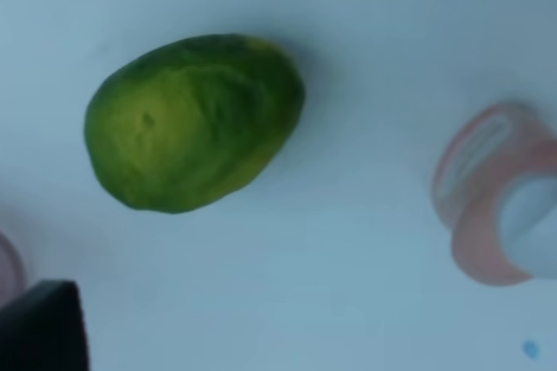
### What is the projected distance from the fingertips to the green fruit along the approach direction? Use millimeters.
The green fruit lies ahead of the gripper tips, along the gripper axis, by 130 mm.

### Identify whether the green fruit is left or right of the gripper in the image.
In this image, the green fruit sits on the gripper's left.

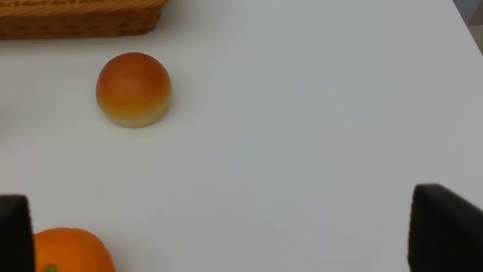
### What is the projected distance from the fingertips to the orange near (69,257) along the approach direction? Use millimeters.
The orange near (69,257) lies ahead of the gripper tips, along the gripper axis, by 167 mm.

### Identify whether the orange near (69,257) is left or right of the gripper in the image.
In this image, the orange near (69,257) sits on the gripper's left.

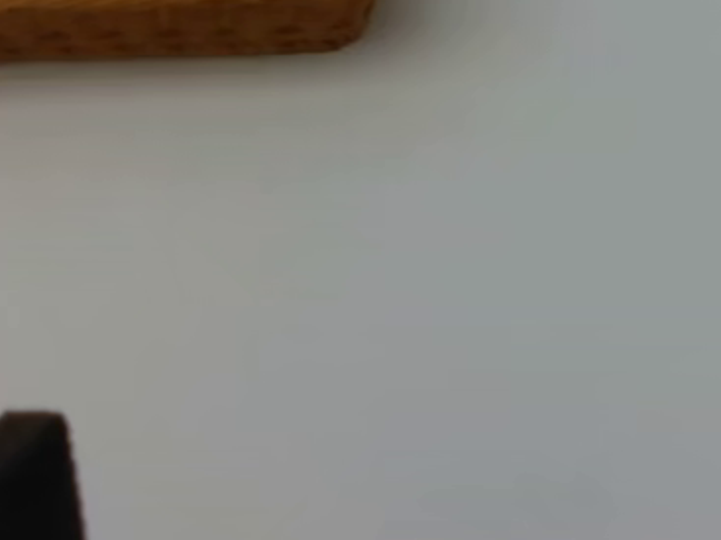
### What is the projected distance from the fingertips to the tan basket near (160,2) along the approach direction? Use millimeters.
The tan basket lies ahead of the gripper tips, along the gripper axis, by 361 mm.

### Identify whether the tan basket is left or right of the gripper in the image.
In this image, the tan basket sits on the gripper's left.

